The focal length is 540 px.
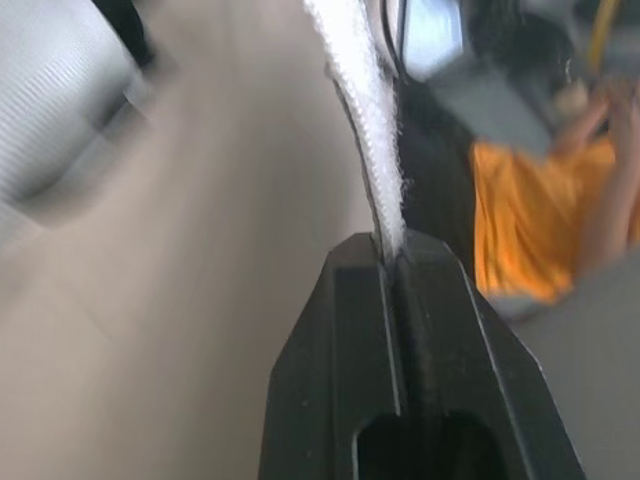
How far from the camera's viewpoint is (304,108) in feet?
0.966

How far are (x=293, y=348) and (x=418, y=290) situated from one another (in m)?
0.018

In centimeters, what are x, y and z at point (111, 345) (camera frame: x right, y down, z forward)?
(-6.3, 3.1, 16.4)

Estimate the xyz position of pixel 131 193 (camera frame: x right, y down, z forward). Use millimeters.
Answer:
(-66, -16, 191)

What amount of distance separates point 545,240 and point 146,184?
98.8 cm

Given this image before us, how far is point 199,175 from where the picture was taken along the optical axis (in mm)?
218

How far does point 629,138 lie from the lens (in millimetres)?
995

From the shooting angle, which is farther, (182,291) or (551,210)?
(551,210)

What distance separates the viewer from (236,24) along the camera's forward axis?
0.922 feet

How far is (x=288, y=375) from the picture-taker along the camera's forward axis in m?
0.064

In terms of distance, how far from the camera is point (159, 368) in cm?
17.2

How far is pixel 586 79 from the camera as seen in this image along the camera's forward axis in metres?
0.311

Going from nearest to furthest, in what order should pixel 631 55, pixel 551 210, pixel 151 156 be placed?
pixel 151 156 < pixel 631 55 < pixel 551 210

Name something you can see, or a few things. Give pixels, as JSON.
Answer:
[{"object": "strap", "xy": [356, 79]}]

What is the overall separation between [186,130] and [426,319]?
0.180 metres

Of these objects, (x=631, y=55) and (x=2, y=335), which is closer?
(x=2, y=335)

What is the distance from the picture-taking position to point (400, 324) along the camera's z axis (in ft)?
0.224

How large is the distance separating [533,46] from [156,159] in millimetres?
231
